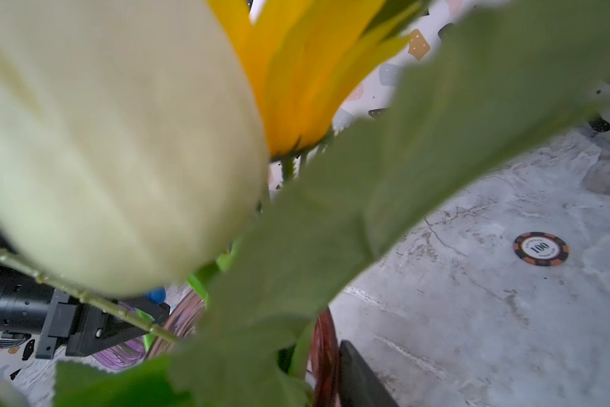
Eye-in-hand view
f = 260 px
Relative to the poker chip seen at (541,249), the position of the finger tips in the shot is lower.
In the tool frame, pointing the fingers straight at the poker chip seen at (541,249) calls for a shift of 11.0 inches right and 2.7 inches down.
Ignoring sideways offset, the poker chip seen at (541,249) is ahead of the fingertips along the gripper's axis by 6.3 inches.
